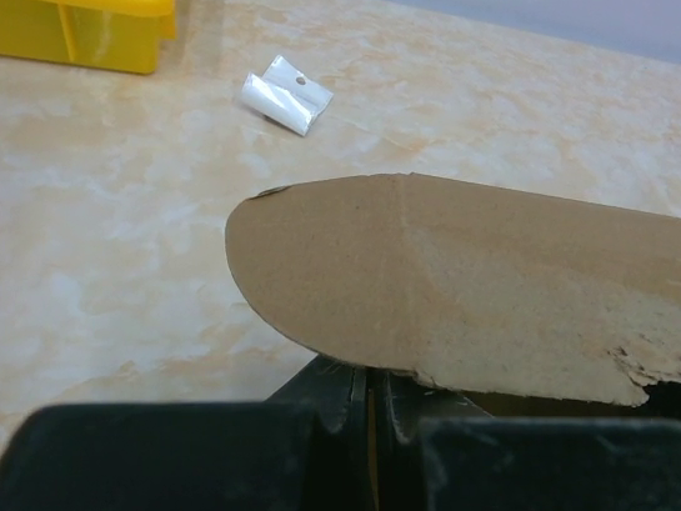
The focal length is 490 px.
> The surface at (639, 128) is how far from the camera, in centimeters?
47.3
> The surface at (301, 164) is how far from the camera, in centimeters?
33.2
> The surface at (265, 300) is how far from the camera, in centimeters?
9.6
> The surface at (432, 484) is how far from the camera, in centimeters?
3.2
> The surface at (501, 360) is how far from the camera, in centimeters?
8.3
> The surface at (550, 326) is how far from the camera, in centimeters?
8.7
